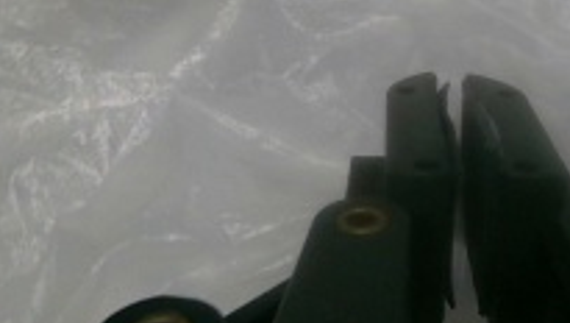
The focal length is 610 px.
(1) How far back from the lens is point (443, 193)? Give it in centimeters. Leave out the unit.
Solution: 8.1
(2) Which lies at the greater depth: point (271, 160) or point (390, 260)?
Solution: point (271, 160)
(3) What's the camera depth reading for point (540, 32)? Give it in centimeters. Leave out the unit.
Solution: 15.0
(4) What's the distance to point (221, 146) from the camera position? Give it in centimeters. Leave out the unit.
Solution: 15.2
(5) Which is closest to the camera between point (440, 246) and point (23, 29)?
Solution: point (440, 246)
